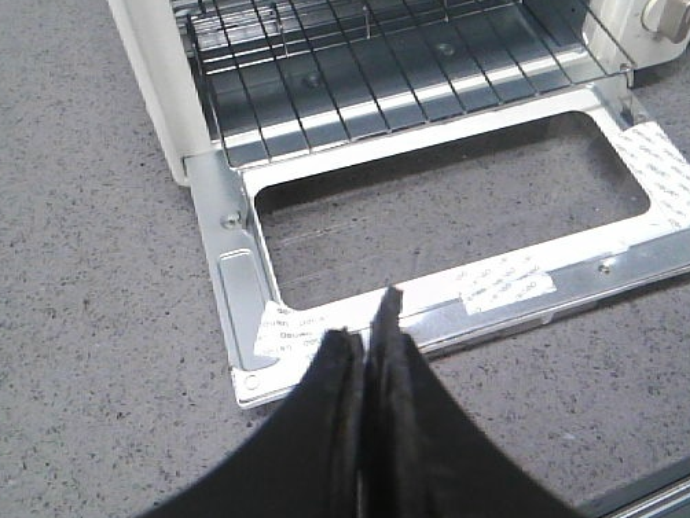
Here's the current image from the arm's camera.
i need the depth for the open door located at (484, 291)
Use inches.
About 14 inches
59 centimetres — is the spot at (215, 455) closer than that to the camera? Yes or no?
Yes
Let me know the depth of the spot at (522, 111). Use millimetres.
About 425 millimetres
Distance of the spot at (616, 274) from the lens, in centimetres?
About 36 centimetres
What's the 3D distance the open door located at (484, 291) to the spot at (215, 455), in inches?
About 6 inches
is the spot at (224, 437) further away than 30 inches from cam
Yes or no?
No
